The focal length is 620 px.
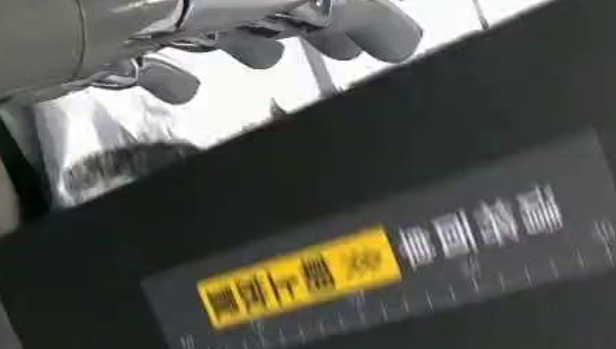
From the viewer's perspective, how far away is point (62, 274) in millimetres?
282

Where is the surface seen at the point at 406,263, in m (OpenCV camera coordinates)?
(0.037, 0.034, 0.238)

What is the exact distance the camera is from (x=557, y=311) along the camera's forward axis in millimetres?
226

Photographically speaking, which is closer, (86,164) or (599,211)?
(599,211)

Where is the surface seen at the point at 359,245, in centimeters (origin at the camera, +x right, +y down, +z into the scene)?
(2.0, 2.8, 24.1)

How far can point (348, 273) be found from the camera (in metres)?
0.244

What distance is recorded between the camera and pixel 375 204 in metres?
0.237

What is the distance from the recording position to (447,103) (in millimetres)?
225

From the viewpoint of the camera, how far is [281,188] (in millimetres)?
246

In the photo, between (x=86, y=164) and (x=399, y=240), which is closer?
(x=399, y=240)

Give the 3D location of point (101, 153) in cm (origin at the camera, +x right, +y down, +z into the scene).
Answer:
(-12.3, -1.3, 35.6)

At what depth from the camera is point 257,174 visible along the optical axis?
0.813ft

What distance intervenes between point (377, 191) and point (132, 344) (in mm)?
136

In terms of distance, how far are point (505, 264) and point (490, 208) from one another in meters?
0.022

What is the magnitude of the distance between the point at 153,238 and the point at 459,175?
13.2 centimetres

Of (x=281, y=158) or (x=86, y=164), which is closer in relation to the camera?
(x=281, y=158)

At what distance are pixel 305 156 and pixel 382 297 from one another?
0.063m

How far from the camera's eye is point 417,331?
241mm

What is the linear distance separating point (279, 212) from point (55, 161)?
16.4 cm

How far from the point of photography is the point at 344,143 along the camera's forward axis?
0.776 ft

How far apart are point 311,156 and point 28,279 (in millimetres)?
157
